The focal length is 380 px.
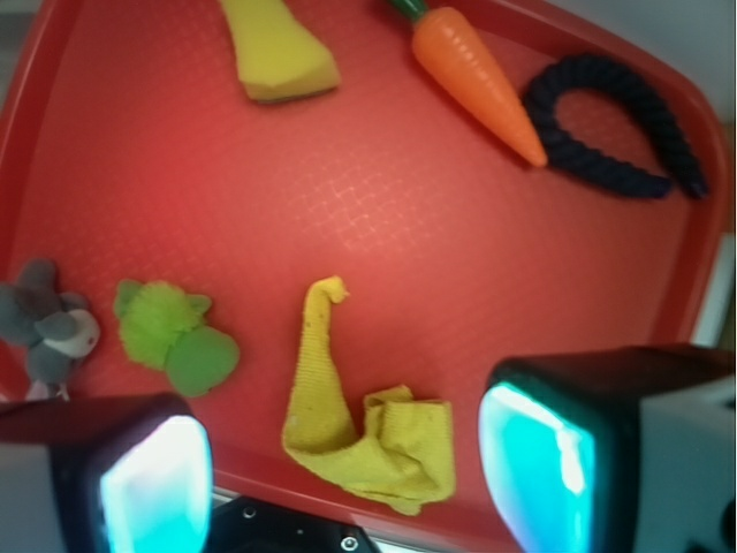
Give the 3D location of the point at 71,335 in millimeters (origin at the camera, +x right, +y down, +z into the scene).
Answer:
(-143, 28, 187)

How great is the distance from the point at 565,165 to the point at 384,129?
4.07 inches

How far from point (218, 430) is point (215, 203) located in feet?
0.427

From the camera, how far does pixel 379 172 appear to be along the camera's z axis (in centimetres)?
21.0

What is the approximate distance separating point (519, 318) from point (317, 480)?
151mm

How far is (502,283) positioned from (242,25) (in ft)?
0.646

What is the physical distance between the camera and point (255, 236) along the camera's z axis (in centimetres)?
21.1

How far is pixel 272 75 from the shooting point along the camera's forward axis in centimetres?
19.0

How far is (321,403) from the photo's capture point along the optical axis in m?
0.189

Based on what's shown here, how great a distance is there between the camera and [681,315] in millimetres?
208

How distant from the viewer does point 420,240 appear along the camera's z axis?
0.214 m

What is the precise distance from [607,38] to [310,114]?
170 mm

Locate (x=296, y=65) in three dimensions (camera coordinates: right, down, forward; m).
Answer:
(-0.027, -0.111, 0.190)

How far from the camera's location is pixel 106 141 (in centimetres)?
20.4

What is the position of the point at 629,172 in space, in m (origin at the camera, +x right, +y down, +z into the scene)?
(0.158, -0.062, 0.204)

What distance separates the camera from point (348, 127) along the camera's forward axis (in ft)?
0.682

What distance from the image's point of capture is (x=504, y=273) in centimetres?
21.7

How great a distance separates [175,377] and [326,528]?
4.78 inches
